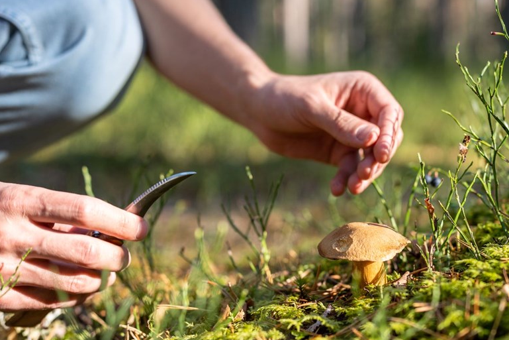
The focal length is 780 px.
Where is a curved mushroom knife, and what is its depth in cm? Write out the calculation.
Pixel: (132, 209)
Opposite edges: (9, 325), (194, 171)
Size in pixels = √((194 - 9)² + (325 - 171)²) = 241 px
Actual size ≈ 18.6 cm
Depth = focal length × actual size / size in pixels = 780 × 18.6 / 241 = 60.2 cm
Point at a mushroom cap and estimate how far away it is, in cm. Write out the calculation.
Pixel: (363, 242)
Opposite edges: (318, 244), (409, 241)
Size in pixels = √((409 - 318)² + (244 - 241)²) = 91 px
Actual size ≈ 6.7 cm
Depth = focal length × actual size / size in pixels = 780 × 6.7 / 91 = 57.4 cm
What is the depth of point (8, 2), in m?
0.799
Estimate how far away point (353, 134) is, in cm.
70.5
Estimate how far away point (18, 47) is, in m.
0.806
